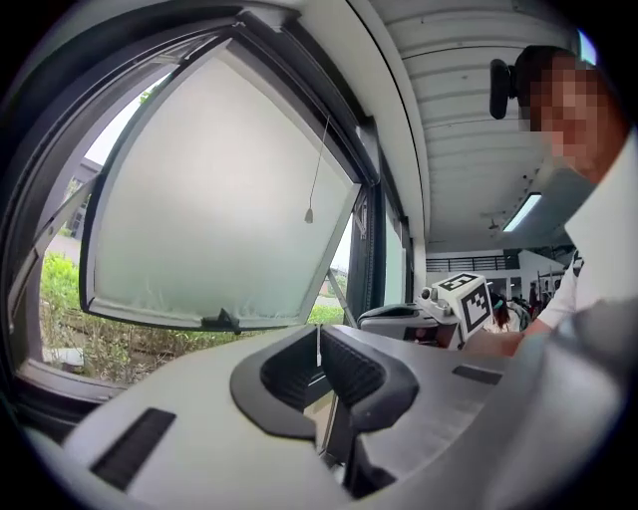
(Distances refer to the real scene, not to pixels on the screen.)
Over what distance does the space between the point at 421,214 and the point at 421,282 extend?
52.93 inches

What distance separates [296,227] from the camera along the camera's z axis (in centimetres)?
56.7

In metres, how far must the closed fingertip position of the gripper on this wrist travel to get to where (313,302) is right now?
0.60

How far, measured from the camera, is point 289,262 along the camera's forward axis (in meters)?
0.59

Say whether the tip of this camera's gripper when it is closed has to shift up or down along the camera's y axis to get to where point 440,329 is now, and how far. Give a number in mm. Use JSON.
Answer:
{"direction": "down", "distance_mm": 45}

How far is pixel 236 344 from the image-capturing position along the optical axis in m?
0.07

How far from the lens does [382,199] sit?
2.243 feet

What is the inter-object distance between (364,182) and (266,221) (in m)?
0.52

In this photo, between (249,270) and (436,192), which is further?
(436,192)

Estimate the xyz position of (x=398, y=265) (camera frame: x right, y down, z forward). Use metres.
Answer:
(0.978, 0.144, 1.695)

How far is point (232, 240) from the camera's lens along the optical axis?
0.41 metres

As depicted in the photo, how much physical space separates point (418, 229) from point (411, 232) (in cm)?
17.5

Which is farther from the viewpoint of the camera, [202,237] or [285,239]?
[285,239]

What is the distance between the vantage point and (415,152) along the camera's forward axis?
3.674 ft

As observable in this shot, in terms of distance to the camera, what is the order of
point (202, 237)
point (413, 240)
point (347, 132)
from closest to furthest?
point (202, 237) < point (347, 132) < point (413, 240)

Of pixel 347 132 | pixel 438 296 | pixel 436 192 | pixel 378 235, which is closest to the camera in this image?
pixel 438 296

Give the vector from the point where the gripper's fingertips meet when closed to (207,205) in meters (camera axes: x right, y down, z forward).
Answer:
(-0.296, -0.180, 0.225)

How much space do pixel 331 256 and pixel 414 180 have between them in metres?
1.55

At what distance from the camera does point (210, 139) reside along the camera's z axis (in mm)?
282

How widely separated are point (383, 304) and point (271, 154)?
2.218 feet

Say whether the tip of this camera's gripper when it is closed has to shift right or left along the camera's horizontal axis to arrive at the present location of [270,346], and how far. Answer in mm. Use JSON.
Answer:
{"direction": "left", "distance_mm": 32}

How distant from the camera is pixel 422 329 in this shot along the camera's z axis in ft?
0.52

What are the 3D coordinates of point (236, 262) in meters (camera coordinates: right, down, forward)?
(-0.251, 0.028, 0.436)

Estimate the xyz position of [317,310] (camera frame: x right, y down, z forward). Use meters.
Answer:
(0.000, 0.270, 0.689)

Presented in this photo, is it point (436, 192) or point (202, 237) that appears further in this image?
point (436, 192)

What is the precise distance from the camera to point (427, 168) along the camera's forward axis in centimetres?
133.5

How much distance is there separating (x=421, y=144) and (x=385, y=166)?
1.387 feet
